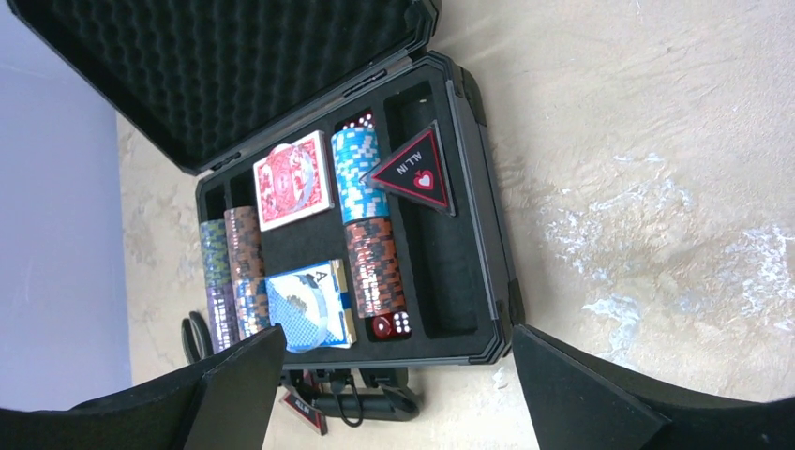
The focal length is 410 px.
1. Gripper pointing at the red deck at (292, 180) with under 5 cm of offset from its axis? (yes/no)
No
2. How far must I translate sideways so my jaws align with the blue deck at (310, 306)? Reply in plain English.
Should be 7.0 cm to the left.
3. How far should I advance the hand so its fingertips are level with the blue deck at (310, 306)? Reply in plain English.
Around 11.5 cm forward.
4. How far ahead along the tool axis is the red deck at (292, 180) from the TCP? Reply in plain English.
Estimated 19.6 cm.
